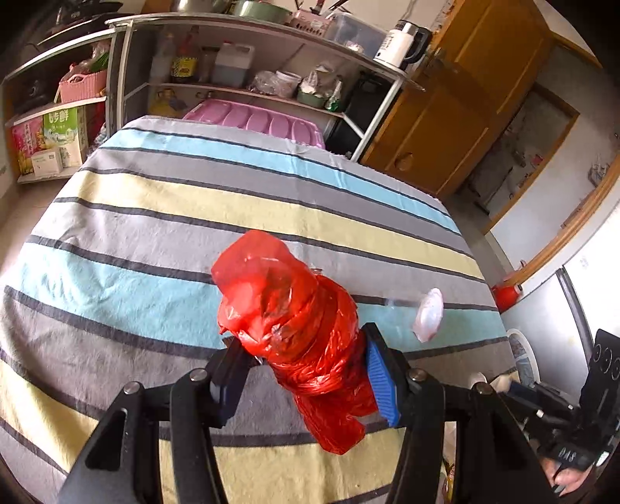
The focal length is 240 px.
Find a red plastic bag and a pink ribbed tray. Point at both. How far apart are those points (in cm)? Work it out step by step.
Red plastic bag: at (289, 315), depth ≈ 8.5 cm
Pink ribbed tray: at (223, 113), depth ≈ 74.7 cm
Offset across the image ≈ 69.1 cm
Depth offset = 74.7 - 8.5 = 66.2 cm
Distance = √(offset across the image² + depth offset²) = √(69.1² + 66.2²) = 95.7 cm
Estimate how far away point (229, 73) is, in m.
0.743
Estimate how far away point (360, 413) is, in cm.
10.1
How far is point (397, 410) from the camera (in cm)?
6.1
